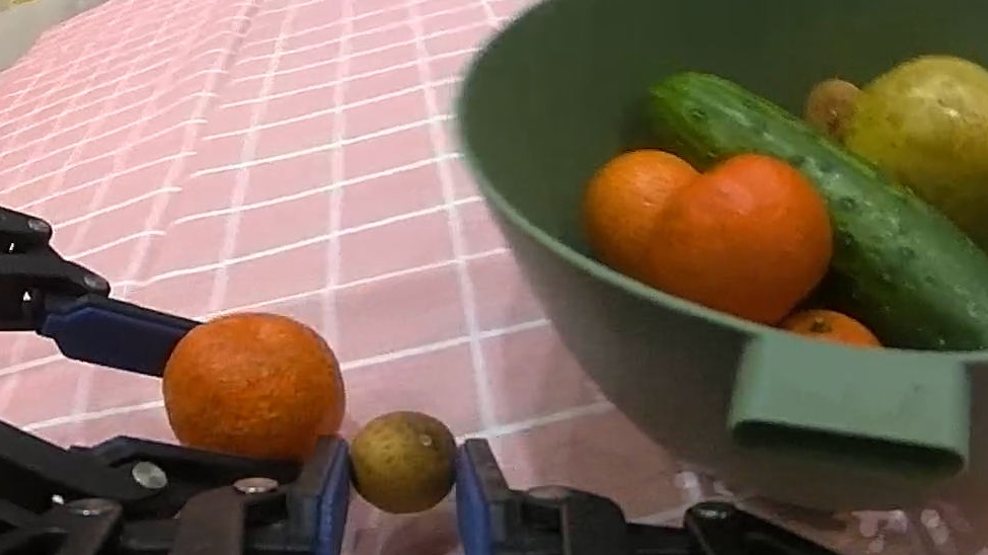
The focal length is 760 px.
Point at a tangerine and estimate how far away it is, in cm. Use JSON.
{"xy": [249, 383], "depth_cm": 17.3}
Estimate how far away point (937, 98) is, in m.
0.165
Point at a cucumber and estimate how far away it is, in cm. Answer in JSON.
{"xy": [919, 283], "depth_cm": 14.0}
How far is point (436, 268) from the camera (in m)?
0.263
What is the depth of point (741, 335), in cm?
9.8
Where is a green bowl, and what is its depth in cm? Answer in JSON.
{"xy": [795, 419], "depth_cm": 8.4}
